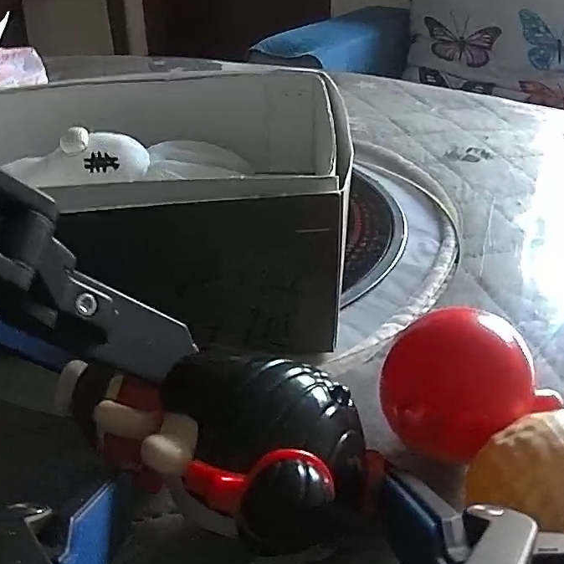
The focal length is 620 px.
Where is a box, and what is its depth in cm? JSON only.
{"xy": [243, 258], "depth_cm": 22.4}
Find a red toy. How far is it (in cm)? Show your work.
Location: (457, 375)
Opposite edges: (388, 423), (524, 342)
Span in pixels = sqrt((524 - 388)**2 + (423 - 342)**2) = 158 px
Physical span ~ 4.9 cm
Distance = focal length * physical span / span in pixels = 620 * 4.9 / 158 = 19.2 cm
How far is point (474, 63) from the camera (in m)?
1.420
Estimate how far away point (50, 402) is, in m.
0.235
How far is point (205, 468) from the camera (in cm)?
14.7
